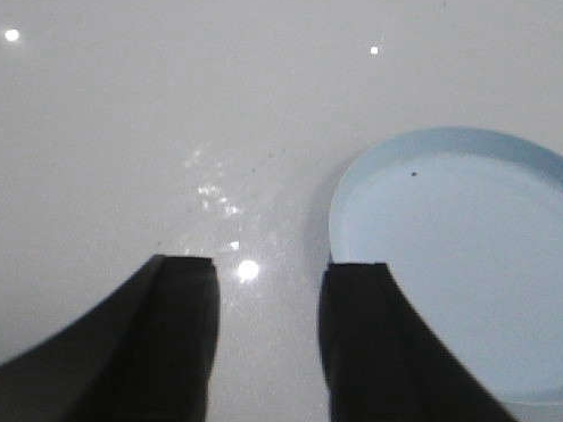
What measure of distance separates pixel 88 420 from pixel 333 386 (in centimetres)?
3.9

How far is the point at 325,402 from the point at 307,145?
0.18 m

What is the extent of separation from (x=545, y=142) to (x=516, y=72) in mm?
84

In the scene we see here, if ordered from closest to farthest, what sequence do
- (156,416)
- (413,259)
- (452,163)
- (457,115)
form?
(156,416) < (413,259) < (452,163) < (457,115)

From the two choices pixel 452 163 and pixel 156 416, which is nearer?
pixel 156 416

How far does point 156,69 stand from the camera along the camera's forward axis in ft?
1.50

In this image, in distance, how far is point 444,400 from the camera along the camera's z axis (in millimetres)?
78

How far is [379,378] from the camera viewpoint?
0.08 metres

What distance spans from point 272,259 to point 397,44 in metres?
0.25

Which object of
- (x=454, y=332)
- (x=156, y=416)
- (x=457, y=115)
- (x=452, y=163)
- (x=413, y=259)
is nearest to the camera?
(x=156, y=416)

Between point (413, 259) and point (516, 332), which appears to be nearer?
point (516, 332)

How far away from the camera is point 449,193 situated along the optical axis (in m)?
0.38

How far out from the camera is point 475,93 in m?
0.45

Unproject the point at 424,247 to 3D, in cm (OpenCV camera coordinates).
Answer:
(9.0, 2.3, 35.4)

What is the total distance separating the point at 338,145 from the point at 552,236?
0.503ft

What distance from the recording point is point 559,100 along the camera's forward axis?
1.470ft

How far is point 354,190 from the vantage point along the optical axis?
1.228 ft

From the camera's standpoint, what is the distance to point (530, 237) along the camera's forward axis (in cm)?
36.3

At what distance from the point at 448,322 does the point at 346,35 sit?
0.930 feet

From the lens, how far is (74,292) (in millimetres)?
327

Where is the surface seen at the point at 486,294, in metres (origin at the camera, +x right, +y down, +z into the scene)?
(0.120, 0.048, 0.336)

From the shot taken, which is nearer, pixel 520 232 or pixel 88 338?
pixel 88 338

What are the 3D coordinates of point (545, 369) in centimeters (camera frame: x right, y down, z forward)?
(14.1, 8.4, 30.9)
